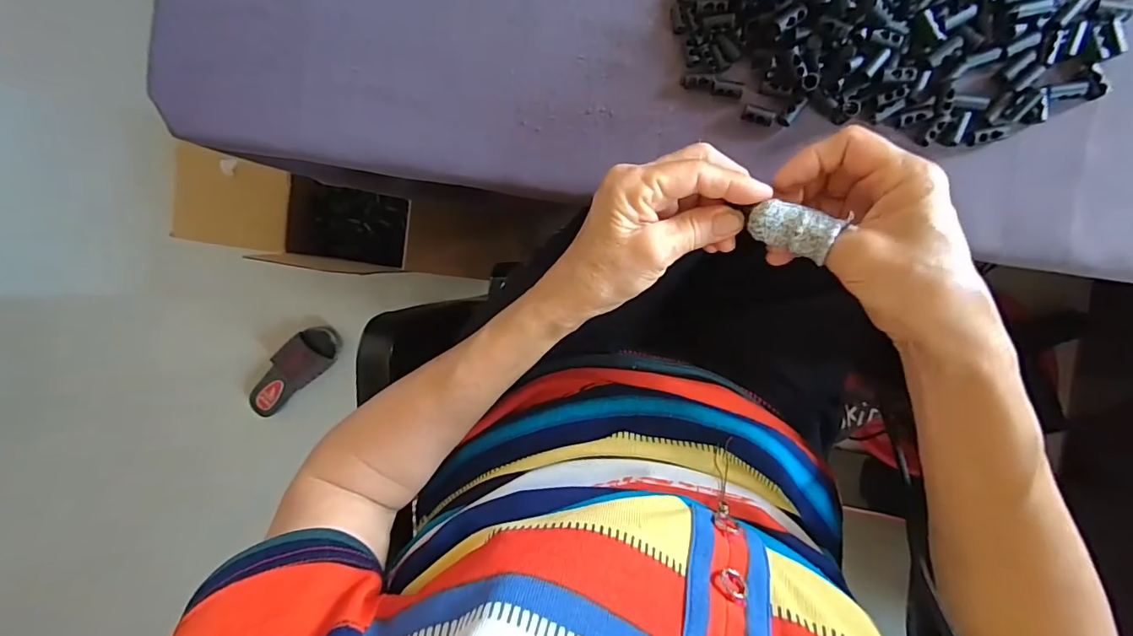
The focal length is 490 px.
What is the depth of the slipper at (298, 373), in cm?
90.7
